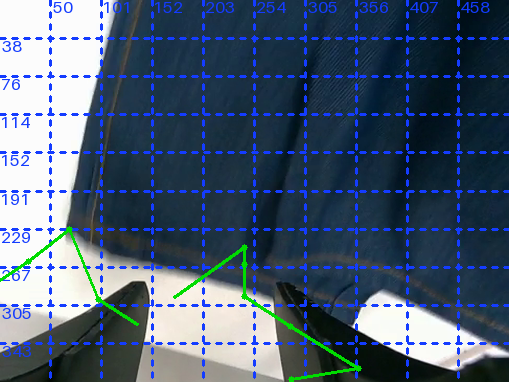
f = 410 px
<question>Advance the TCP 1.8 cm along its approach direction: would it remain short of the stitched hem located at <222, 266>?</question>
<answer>Yes</answer>
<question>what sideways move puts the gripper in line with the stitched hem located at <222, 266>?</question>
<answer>Right 0.4 cm</answer>
